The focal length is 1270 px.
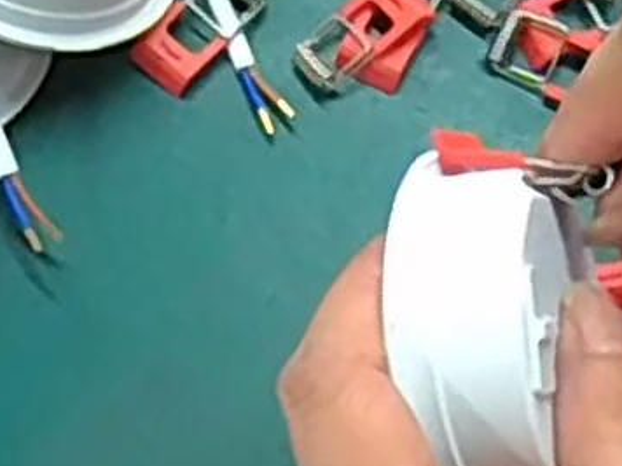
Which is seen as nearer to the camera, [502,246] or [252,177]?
[502,246]

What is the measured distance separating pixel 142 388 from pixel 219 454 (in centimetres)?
2.5

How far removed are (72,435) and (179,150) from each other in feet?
0.253

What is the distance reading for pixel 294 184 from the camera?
12.82 inches

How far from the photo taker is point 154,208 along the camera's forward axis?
32.4 centimetres

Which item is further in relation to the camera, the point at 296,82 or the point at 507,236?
the point at 296,82

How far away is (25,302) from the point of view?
31.8 centimetres

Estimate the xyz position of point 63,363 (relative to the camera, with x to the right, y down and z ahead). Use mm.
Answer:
(-61, 32, 313)

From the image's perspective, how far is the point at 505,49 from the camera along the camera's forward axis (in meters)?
0.330

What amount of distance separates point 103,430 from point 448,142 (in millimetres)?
120

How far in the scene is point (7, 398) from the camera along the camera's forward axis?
0.311 m

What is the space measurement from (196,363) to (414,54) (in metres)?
0.099

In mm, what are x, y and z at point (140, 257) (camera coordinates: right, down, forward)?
(-43, 6, 320)

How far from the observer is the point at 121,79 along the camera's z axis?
335mm

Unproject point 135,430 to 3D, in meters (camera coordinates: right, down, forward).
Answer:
(-0.042, 0.048, 0.307)

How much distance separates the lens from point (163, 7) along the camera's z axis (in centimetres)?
33.5

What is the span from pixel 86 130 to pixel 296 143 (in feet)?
0.180

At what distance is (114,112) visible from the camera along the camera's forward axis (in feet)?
1.094

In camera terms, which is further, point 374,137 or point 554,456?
point 374,137

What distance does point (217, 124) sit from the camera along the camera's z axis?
33.1 centimetres
